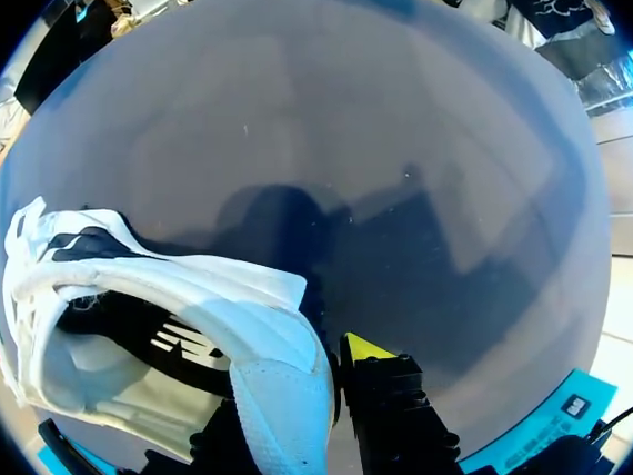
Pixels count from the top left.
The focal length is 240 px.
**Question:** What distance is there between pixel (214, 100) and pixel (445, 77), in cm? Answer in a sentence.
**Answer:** The distance is about 20.6 centimeters.

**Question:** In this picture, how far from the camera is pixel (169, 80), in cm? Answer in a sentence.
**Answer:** I'd estimate 14.2 centimeters.

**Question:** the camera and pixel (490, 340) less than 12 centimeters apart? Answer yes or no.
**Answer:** no

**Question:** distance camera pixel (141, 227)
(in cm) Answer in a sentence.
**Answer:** It's about 14.1 centimeters away.

